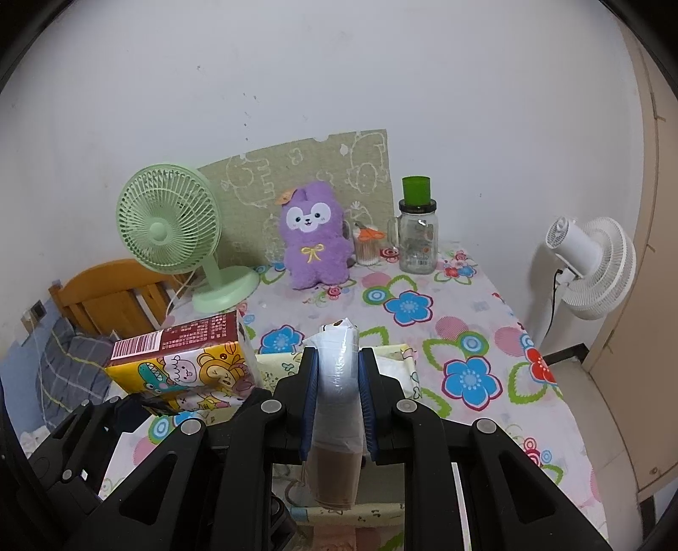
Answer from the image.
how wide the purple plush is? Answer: About 0.121 metres
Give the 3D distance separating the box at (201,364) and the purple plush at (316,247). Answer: About 0.421 metres
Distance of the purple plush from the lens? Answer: About 0.504 metres
